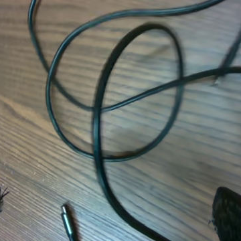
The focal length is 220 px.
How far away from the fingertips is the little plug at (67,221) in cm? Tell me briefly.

The little plug at (67,221) sits 15.8 centimetres from the gripper's fingertips.

